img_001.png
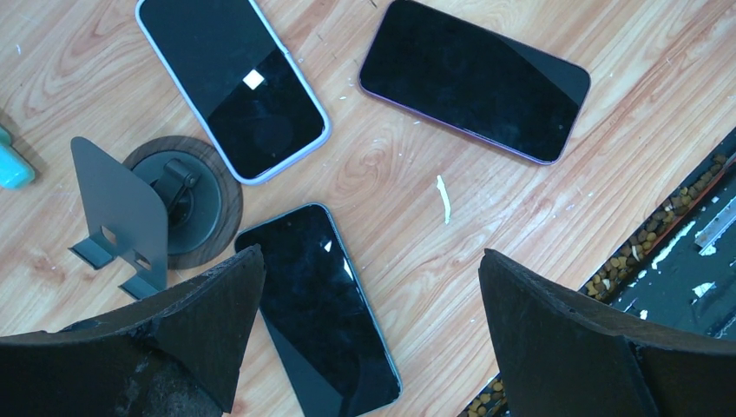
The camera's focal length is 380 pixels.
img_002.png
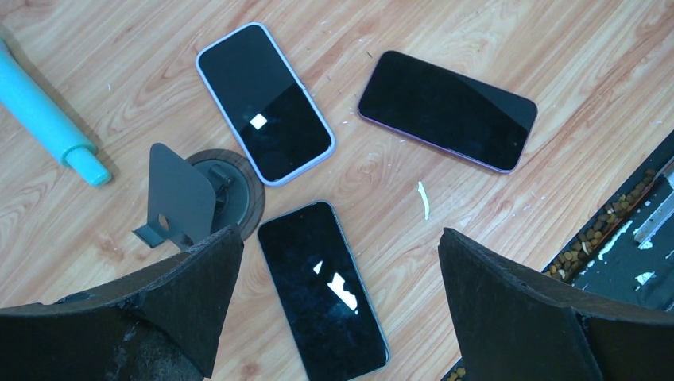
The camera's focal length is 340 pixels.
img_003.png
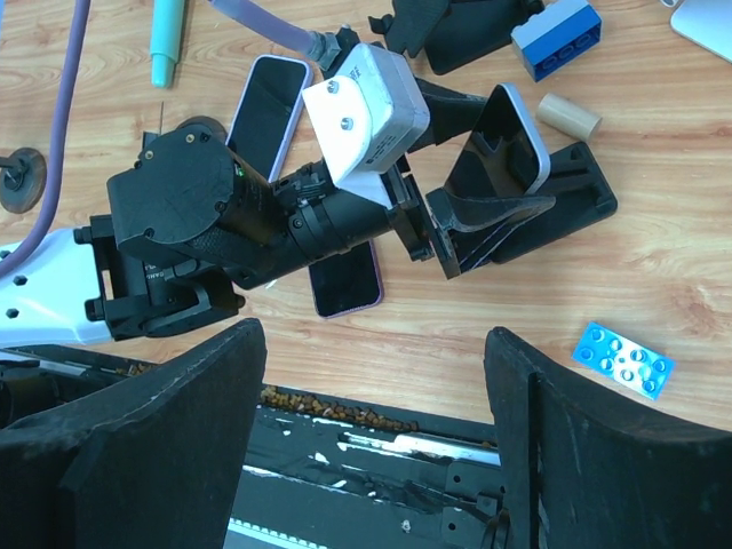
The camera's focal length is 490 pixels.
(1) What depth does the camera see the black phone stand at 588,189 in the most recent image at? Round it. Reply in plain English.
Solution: Roughly 39 cm from the viewpoint.
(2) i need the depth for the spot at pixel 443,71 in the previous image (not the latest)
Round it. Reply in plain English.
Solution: Depth: 31 cm.
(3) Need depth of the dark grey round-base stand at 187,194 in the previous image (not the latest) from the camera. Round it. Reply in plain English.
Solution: It's about 26 cm away.
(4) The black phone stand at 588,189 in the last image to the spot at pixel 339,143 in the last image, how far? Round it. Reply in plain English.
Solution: 26 cm or so.
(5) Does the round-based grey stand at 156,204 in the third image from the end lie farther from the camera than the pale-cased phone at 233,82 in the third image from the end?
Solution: No
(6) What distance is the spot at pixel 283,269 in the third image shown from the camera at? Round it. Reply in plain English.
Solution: 30 cm, roughly.
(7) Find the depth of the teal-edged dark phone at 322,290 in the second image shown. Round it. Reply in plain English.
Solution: Its depth is about 29 cm.
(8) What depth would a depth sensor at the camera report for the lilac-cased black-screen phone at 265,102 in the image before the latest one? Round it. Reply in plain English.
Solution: It's 31 cm away.
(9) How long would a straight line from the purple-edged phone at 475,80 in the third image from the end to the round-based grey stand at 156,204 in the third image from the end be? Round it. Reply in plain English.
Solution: About 21 cm apart.
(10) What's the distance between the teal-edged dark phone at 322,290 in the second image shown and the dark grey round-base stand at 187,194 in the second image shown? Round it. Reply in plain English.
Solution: Approximately 13 cm.
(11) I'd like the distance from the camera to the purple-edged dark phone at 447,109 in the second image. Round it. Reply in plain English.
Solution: About 30 cm from the camera.
